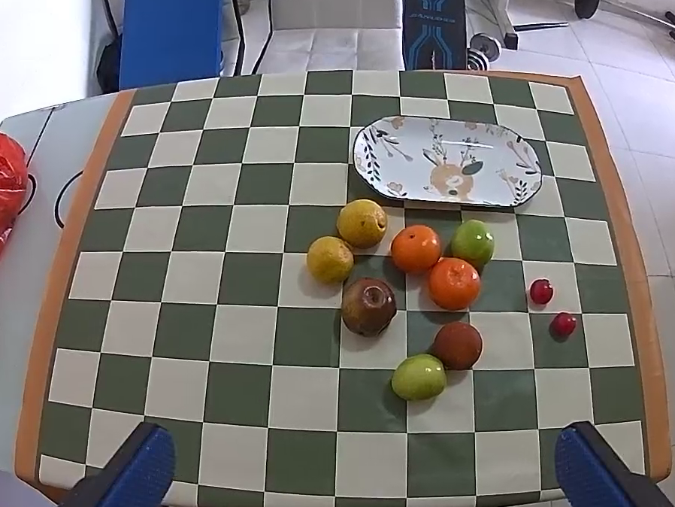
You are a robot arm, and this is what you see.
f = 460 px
Would a negative result for the width of the lemon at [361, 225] minus the width of the floral plate at [444, 160] indicate a calculation mistake? Answer in JSON. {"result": "no"}
A slot cut to match the width of the lemon is used for the floral plate at [444, 160]. Is the slot too narrow or too wide for it? Answer in JSON. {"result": "too narrow"}
